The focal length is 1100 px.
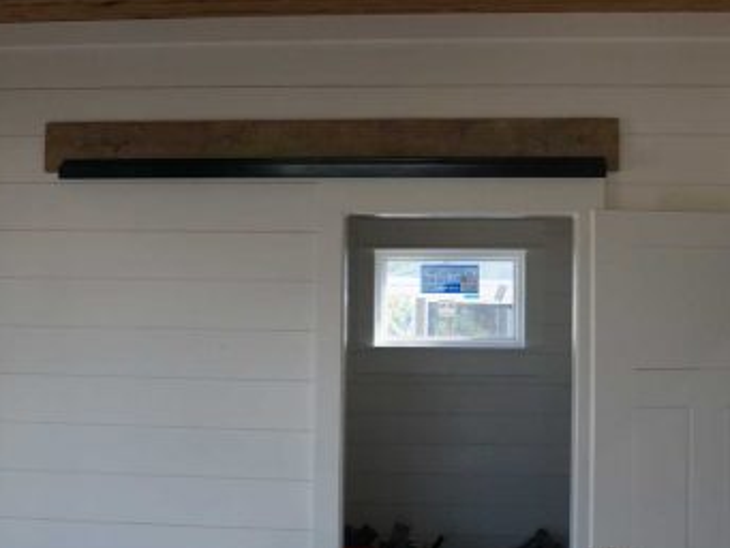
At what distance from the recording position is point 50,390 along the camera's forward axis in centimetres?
410

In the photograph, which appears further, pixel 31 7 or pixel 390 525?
pixel 390 525

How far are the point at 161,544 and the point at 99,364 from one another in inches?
27.7

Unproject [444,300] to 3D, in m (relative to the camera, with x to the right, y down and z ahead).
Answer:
(0.45, 0.15, 6.44)

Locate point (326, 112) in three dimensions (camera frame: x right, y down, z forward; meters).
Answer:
(-0.15, -0.60, 4.05)

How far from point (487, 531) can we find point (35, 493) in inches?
122

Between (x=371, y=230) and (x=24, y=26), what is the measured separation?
2.74m

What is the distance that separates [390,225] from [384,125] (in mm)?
2378

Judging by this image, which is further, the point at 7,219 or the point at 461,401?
the point at 461,401

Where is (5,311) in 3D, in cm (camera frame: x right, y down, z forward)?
(-137, 14, 412)

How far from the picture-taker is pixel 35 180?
412cm

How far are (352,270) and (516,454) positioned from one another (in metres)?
1.41

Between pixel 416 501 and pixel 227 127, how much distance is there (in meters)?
3.13

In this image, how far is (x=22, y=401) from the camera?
411cm

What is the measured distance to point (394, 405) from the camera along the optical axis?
21.1ft

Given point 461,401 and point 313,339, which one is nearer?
point 313,339

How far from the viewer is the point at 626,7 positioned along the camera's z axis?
3916mm

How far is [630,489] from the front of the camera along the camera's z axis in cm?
374

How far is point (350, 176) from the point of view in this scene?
3.99 m

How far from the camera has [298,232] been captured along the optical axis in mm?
4040

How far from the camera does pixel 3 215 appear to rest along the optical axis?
4.13m
